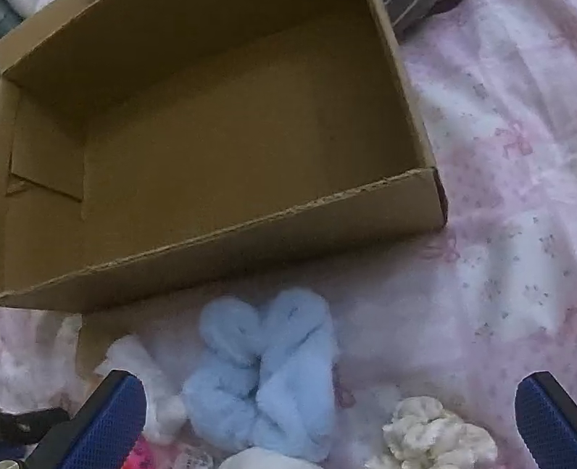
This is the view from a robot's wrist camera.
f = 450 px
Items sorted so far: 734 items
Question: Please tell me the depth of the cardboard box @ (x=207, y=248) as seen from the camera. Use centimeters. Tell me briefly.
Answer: 18.9 cm from the camera.

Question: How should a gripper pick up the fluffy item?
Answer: Close the fingers gently around one of its soft folds and lift it slowly.

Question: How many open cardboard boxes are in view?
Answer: Just one.

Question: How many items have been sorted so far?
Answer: So far, 734 items have been sorted.

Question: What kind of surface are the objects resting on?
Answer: They are resting on a pale fabric with a pink floral pattern.

